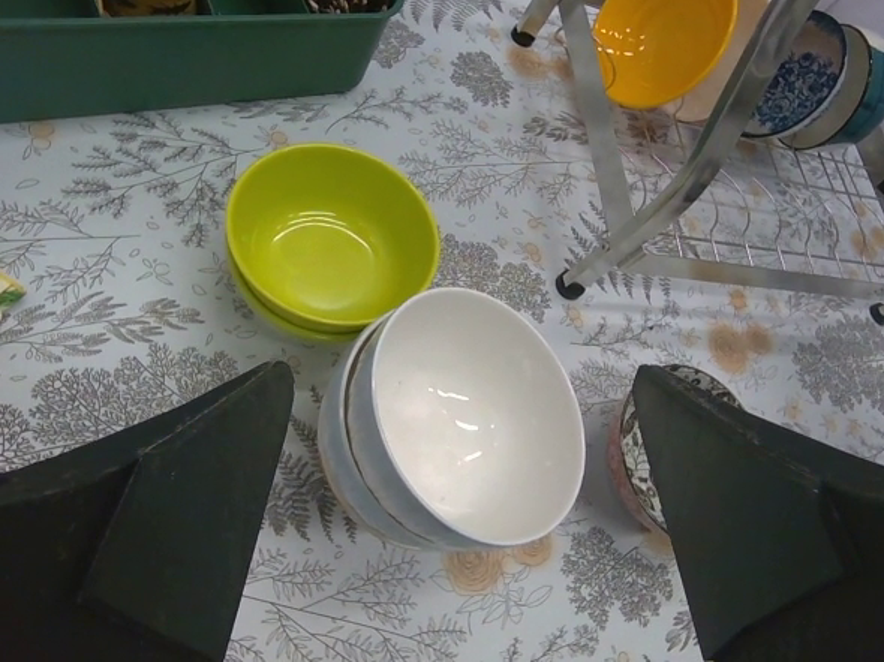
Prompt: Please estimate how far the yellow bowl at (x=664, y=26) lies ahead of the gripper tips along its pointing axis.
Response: 15.9 in

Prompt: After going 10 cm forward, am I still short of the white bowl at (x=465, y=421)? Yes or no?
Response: No

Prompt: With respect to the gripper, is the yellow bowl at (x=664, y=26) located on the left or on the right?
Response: Right

